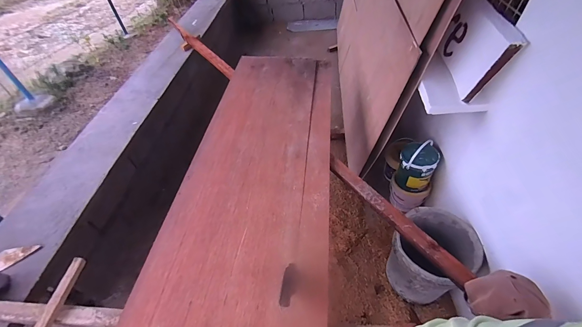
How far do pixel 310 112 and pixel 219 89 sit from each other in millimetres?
1190

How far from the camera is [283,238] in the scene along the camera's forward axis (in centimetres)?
93.3

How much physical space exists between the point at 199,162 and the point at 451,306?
1.295 meters

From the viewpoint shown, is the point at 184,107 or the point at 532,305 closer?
the point at 532,305

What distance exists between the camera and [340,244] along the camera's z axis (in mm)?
1450

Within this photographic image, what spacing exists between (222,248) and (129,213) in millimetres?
1008

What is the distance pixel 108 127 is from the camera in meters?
1.545

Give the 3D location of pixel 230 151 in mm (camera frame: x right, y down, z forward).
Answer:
(-279, -57, 1225)

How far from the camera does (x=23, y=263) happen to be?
3.362ft

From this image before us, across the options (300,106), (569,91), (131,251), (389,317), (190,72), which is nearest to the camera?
(569,91)

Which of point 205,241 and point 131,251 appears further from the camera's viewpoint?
point 131,251

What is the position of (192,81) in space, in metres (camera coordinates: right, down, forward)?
(-0.801, -0.667, 2.165)

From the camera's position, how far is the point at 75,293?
1277 mm

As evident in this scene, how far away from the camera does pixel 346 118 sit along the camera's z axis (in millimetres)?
2010

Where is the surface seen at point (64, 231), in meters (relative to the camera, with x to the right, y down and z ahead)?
(-0.963, 0.288, 1.137)

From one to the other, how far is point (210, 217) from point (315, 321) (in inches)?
20.17

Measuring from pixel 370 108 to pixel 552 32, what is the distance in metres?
0.819

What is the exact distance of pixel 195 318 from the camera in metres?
0.770

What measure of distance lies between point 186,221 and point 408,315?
1.020 meters

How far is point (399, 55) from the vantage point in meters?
1.184

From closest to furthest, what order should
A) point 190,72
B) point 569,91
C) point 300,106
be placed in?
point 569,91
point 300,106
point 190,72

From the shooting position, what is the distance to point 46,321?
2.686ft

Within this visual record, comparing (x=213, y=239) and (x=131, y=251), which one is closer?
(x=213, y=239)
